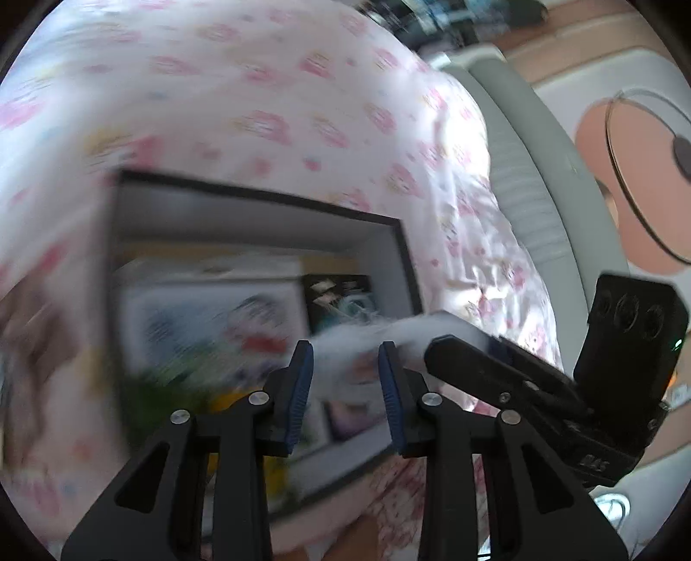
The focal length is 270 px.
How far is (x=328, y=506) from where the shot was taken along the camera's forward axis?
213mm

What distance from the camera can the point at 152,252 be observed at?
0.171 metres

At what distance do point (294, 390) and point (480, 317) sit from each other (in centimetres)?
48.2

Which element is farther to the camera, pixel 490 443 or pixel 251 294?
pixel 251 294

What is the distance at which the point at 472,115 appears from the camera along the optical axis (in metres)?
0.652

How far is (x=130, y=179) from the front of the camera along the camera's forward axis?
0.108 metres

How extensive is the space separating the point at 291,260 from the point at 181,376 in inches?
6.04

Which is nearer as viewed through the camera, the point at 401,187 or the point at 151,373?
the point at 151,373

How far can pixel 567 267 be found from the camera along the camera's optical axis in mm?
617

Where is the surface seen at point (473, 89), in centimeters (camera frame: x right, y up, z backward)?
(53.7, 79.4, -78.1)

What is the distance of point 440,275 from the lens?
0.474m

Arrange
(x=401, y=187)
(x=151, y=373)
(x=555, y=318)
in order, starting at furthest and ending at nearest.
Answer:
(x=555, y=318), (x=401, y=187), (x=151, y=373)

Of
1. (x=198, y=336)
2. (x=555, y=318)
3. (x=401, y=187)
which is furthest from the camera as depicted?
(x=555, y=318)

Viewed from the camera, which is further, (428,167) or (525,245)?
(525,245)

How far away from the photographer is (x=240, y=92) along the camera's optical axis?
0.298m

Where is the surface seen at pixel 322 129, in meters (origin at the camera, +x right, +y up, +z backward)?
(-0.037, 0.266, -0.409)

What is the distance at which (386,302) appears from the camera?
1.021 ft

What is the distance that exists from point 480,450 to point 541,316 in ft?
1.968

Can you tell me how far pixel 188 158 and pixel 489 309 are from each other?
55.9cm

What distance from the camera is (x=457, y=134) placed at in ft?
2.044

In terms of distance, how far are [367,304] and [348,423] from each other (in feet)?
0.441

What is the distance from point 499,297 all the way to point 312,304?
1.402ft

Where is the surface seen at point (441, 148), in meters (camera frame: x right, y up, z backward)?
(0.251, 0.342, -0.586)
